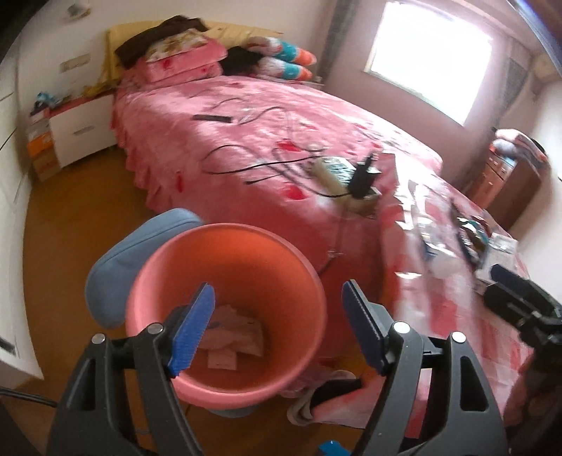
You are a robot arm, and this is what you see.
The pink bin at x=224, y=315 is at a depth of 31.6 cm.
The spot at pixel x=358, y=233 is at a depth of 36.3 cm.
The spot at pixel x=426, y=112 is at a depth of 183.3 cm.
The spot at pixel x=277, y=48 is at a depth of 139.1 cm.
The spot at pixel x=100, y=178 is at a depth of 98.0 cm.
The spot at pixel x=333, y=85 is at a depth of 243.1 cm.
